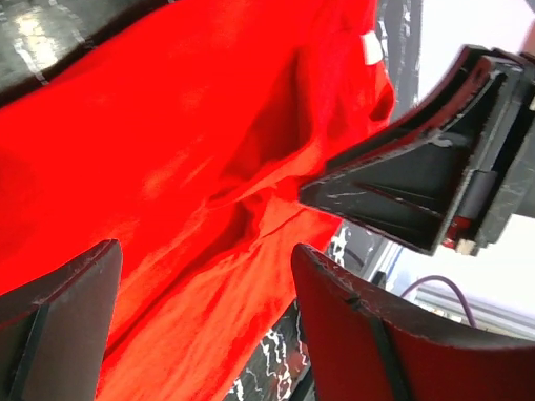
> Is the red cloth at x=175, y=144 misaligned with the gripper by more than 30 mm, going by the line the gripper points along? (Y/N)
N
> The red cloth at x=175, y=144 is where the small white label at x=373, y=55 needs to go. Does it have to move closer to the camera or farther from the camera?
closer
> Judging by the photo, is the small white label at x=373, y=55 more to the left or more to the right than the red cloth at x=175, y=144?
right
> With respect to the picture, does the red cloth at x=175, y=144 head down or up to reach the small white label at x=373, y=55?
up
